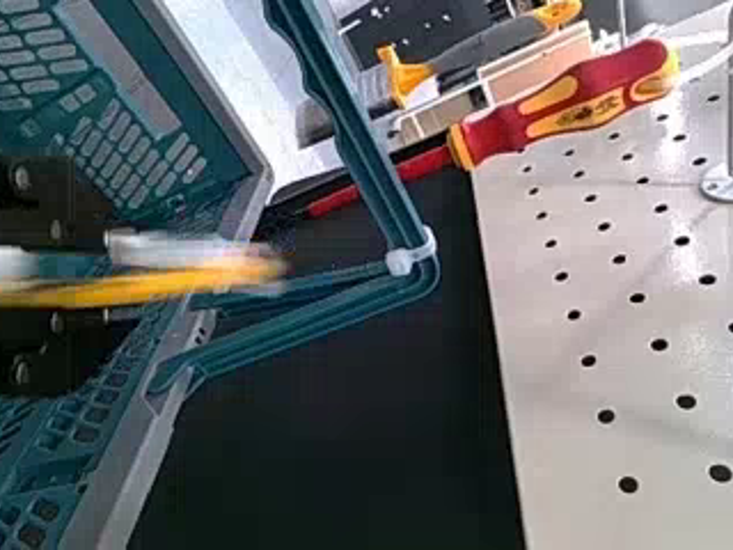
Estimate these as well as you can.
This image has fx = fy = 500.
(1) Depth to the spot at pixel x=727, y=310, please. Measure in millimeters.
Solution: 215
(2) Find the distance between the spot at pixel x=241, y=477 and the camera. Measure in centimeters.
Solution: 29.0
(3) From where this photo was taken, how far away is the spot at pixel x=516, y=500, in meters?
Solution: 0.211
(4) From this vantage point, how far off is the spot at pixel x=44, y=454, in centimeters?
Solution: 19.6
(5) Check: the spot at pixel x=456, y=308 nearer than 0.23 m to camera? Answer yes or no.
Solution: no
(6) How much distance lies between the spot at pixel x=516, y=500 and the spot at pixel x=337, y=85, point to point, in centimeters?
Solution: 18.0
